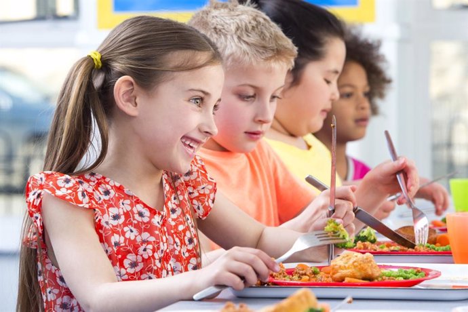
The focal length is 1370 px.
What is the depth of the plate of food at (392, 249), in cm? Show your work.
Edge pixels: (347, 249), (450, 250)
True span: about 15.0 cm
Apparent span = sqrt((450 - 347)^2 + (250 - 249)^2) = 103 px
Distance from the camera = focal length * true span / apparent span = 1370 * 15.0 / 103 = 199.5 cm
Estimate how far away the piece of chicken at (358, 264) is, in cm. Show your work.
Edge pixels: (330, 269), (380, 268)
True span: about 6.0 cm
Apparent span = sqrt((380 - 330)^2 + (269 - 268)^2) = 50 px
Distance from the camera = focal length * true span / apparent span = 1370 * 6.0 / 50 = 164.4 cm
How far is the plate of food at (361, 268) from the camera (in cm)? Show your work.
Edge pixels: (270, 274), (438, 276)
True span: about 20.2 cm
Apparent span = sqrt((438 - 270)^2 + (276 - 274)^2) = 168 px
Distance from the camera = focal length * true span / apparent span = 1370 * 20.2 / 168 = 164.7 cm
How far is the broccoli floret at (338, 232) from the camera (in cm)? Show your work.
Edge pixels: (326, 221), (352, 248)
True span: about 4.7 cm
Apparent span = sqrt((352 - 326)^2 + (248 - 221)^2) = 37 px
Distance from the camera = focal length * true span / apparent span = 1370 * 4.7 / 37 = 174.0 cm
